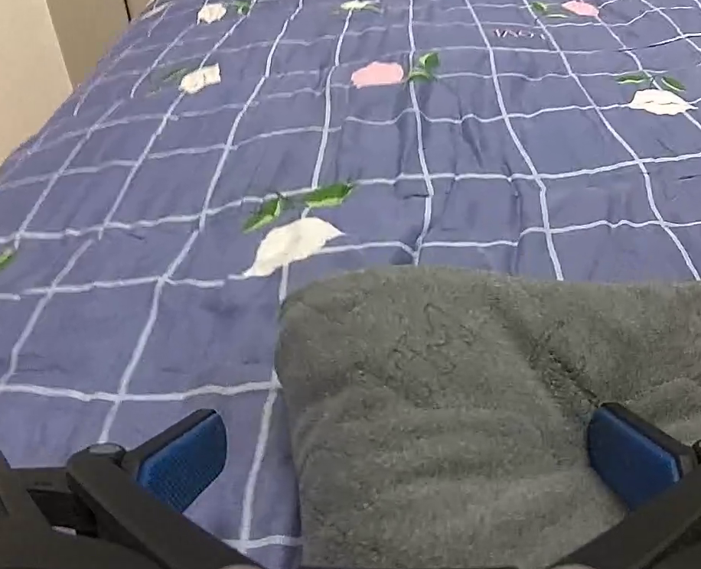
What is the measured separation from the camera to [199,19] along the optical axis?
62.8 centimetres

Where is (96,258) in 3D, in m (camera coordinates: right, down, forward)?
(-0.140, -0.014, 0.291)

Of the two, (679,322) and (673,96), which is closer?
(679,322)

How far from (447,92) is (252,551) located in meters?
0.326

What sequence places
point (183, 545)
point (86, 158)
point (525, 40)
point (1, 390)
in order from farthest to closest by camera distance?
point (525, 40)
point (86, 158)
point (1, 390)
point (183, 545)

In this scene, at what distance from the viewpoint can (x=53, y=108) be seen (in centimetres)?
151.8

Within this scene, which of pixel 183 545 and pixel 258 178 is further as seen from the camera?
pixel 258 178

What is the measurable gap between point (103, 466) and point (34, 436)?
0.495 ft

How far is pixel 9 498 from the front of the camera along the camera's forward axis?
2.99 inches

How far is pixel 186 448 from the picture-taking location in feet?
0.377

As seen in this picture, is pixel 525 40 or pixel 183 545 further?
pixel 525 40

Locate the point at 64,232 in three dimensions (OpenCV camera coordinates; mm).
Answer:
(-174, -30, 314)

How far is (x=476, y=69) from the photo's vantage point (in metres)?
0.414

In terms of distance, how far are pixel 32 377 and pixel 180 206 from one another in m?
0.134

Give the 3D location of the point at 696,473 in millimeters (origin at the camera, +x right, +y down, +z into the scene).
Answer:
(58, 33, 80)

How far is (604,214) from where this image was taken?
0.882 ft

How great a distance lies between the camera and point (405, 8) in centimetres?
55.8

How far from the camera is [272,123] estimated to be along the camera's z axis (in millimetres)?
378

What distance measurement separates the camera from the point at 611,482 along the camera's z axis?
118mm

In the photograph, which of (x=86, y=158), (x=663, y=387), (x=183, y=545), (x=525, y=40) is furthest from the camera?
(x=525, y=40)

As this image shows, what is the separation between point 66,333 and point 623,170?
1.021 feet

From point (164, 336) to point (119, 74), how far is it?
0.402 m

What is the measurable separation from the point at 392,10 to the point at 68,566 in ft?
1.963
